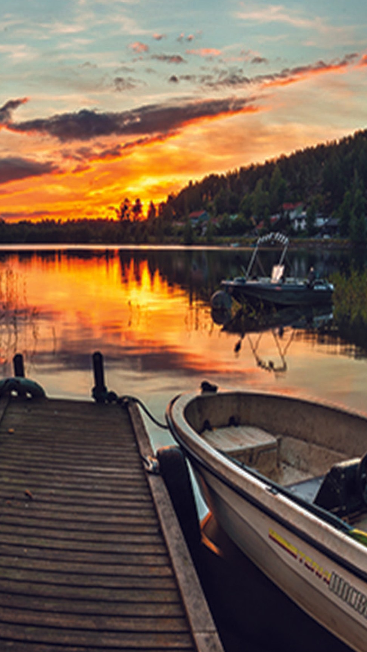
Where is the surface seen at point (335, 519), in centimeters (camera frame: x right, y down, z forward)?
(142, 179, 576)

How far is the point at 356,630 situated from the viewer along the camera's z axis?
529 centimetres

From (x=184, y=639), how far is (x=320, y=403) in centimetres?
441

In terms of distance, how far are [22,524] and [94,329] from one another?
22.1m

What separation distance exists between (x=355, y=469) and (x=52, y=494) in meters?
3.51

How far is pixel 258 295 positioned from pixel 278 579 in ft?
96.0

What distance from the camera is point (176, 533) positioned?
646cm

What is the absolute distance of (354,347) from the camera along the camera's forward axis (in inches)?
909

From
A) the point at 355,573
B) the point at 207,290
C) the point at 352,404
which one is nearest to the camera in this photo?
the point at 355,573

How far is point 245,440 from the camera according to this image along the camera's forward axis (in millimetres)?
8763

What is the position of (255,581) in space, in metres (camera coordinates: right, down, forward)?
(0.87, 2.99, 7.47)

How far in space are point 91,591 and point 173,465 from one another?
2764mm

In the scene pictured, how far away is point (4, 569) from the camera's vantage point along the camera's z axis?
5748 mm

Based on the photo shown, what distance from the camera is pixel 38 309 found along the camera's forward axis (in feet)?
112

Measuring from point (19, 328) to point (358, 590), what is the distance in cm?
2380

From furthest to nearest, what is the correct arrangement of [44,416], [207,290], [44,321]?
[207,290]
[44,321]
[44,416]

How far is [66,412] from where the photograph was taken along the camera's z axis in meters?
10.9

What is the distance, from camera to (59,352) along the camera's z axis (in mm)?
22679

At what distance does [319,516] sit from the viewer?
5958mm

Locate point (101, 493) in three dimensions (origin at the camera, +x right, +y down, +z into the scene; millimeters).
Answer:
(-972, 1984, 7609)

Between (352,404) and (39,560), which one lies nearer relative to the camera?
(39,560)

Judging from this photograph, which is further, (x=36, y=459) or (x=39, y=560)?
(x=36, y=459)

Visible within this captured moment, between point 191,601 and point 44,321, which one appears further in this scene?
point 44,321
